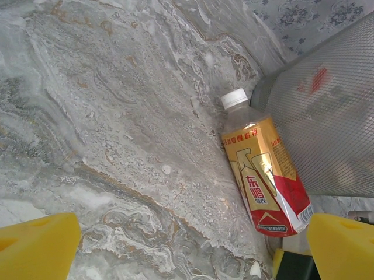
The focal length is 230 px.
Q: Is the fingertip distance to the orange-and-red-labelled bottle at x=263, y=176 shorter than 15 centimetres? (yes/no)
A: no
